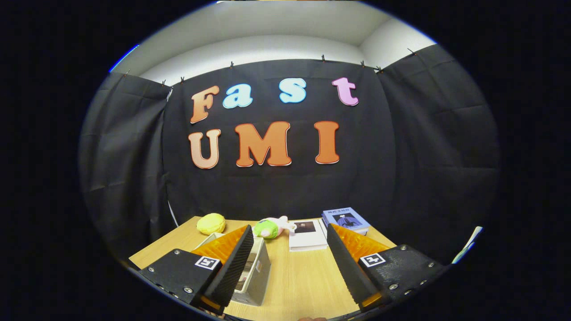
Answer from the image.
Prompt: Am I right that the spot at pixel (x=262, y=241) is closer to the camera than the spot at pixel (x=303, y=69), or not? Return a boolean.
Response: True

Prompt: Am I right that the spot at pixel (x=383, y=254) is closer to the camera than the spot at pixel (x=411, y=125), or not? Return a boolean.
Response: True

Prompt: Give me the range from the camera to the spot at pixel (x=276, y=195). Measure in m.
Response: 0.907

